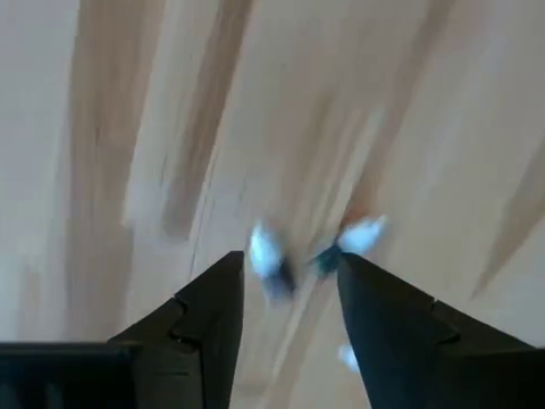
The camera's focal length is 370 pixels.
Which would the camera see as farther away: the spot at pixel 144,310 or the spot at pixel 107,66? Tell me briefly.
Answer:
The spot at pixel 144,310, it's more distant.
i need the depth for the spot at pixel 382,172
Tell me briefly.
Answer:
That's 22.1 centimetres.
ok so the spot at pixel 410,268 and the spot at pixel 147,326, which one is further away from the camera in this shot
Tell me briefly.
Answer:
The more distant is the spot at pixel 410,268.
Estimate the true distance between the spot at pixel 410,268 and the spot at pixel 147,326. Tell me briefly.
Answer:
I'd say 21.1 centimetres.
